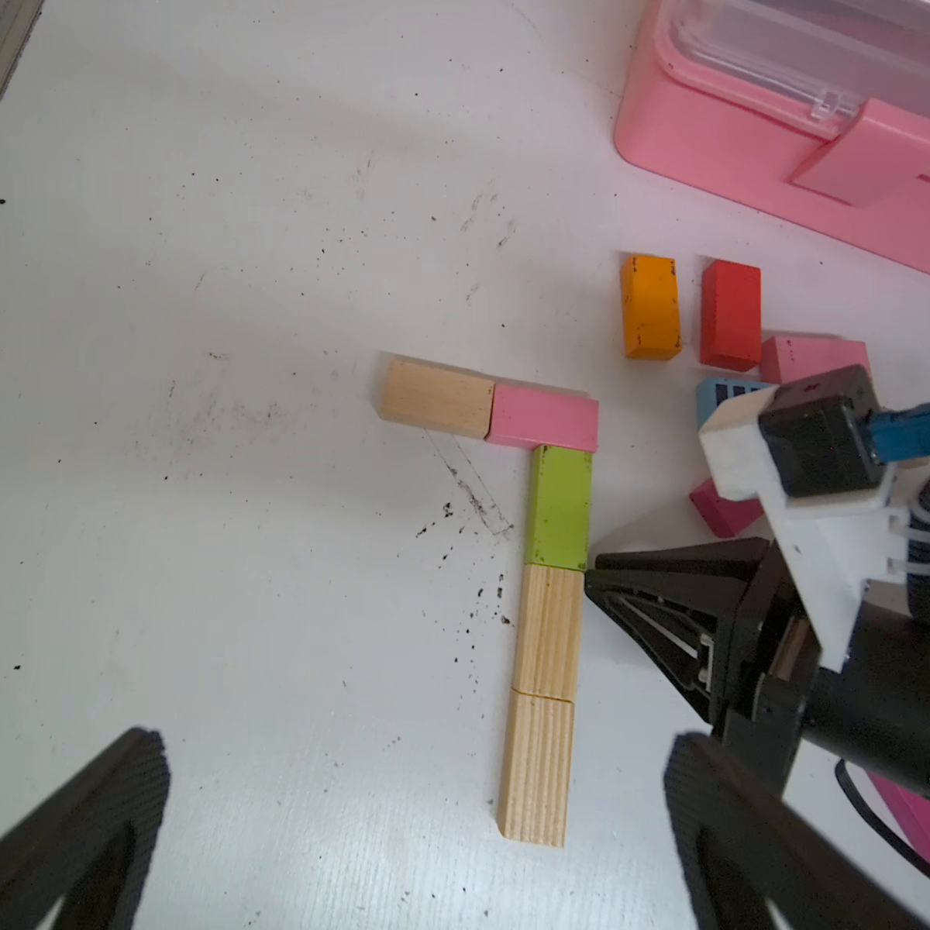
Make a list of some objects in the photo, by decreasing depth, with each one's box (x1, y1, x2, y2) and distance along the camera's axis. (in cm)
orange wooden block: [621, 256, 682, 360], 30.7 cm
red wooden block: [700, 260, 762, 371], 30.5 cm
blue wooden block: [696, 377, 773, 429], 29.7 cm
pink wooden block: [487, 383, 599, 452], 28.1 cm
natural wood block: [380, 358, 494, 439], 28.0 cm
green wooden block: [527, 446, 593, 571], 27.0 cm
natural wood block: [513, 564, 584, 701], 25.8 cm
natural wood block: [498, 691, 574, 847], 24.2 cm

